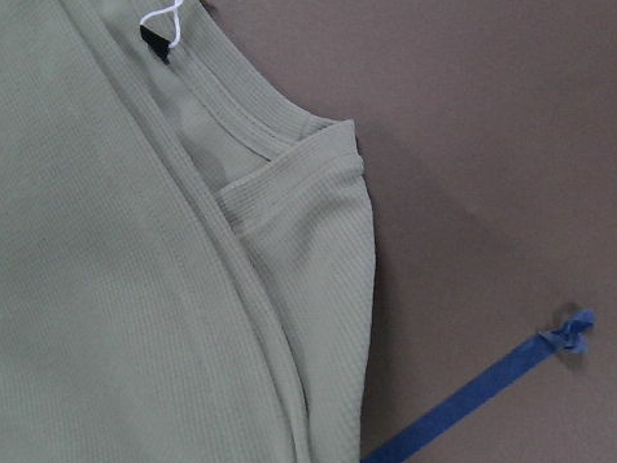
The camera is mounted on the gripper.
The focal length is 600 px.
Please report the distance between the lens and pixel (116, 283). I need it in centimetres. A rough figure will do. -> 25cm
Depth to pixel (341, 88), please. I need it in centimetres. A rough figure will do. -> 26cm
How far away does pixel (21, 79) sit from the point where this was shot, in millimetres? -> 265mm
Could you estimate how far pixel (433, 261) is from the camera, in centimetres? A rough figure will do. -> 25cm
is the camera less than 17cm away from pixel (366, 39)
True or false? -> false
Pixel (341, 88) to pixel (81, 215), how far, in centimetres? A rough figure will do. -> 12cm
